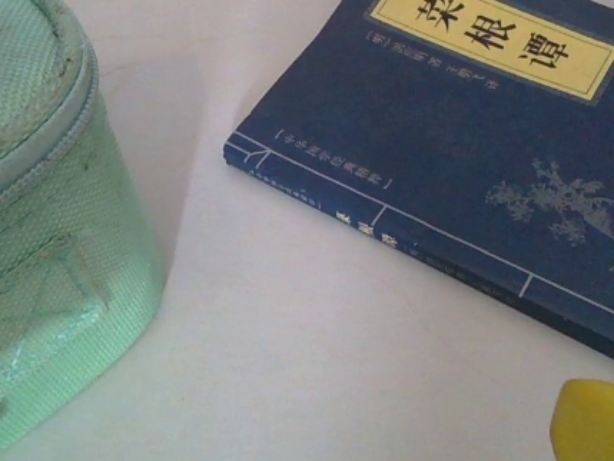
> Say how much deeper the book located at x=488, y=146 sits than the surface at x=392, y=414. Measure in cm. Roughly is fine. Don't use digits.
Four centimetres
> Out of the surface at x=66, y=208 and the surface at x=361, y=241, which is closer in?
The surface at x=66, y=208
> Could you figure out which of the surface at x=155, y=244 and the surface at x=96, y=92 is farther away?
The surface at x=155, y=244
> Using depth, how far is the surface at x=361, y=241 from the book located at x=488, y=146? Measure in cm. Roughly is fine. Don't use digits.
Six centimetres
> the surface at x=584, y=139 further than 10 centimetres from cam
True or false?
True
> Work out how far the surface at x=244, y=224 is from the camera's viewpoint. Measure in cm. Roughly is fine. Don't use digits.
Twenty centimetres
